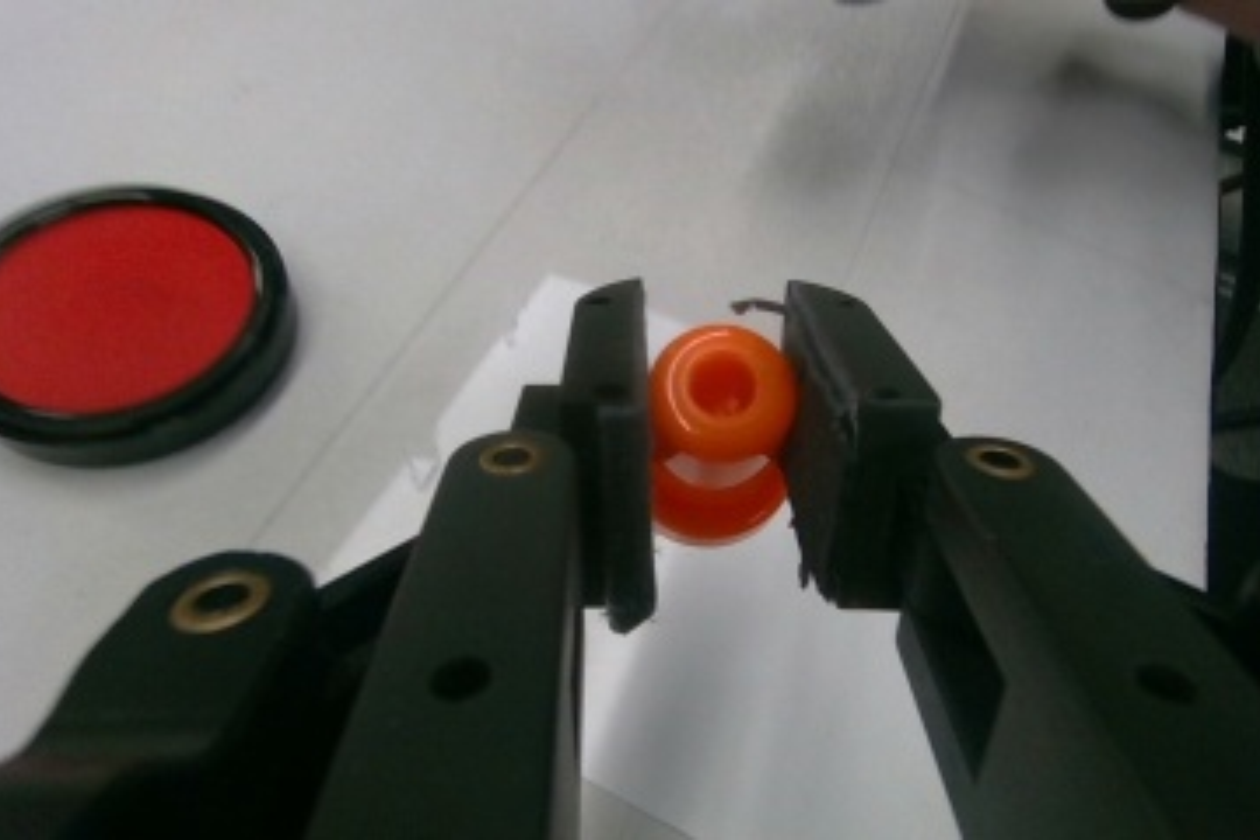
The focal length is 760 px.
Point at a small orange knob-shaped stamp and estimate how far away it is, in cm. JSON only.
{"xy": [719, 372], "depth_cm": 10.2}
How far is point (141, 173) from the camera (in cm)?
19.6
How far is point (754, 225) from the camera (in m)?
0.220
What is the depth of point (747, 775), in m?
0.147
